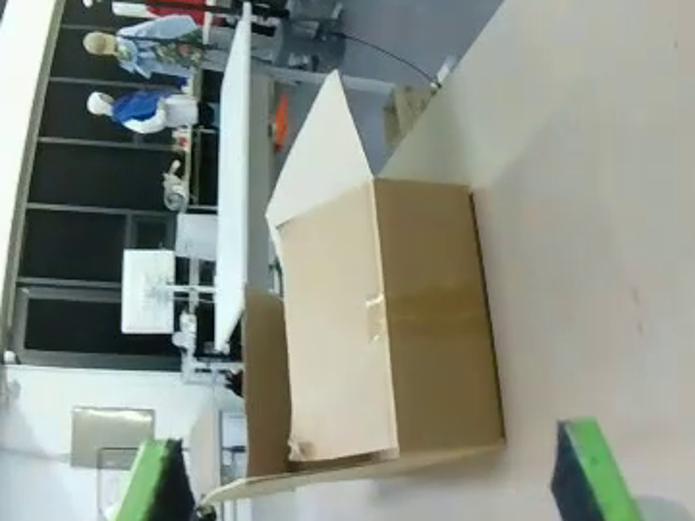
Judging by eye, pixel (x=195, y=290) is 5.56 m from the camera.
The distance from the camera to pixel (x=582, y=132) is 0.49 m.
The distance between the lens and pixel (x=419, y=60) is 2.98 m.
The camera's distance to pixel (x=43, y=286) is greater than its distance to pixel (x=404, y=190) by 4.51 m.
Seen from the camera, pixel (x=51, y=166) lies at a depth of 5.24 m.
